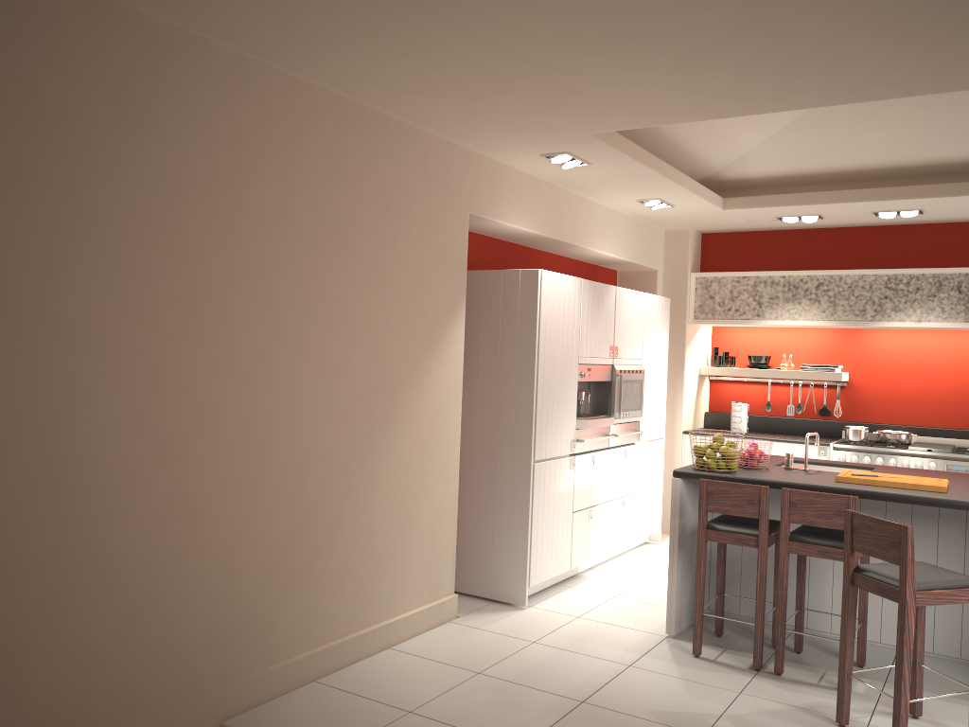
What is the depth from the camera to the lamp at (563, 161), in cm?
557.9
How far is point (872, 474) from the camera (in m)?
4.900
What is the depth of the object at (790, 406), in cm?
851.1
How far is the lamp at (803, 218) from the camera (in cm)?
738.8
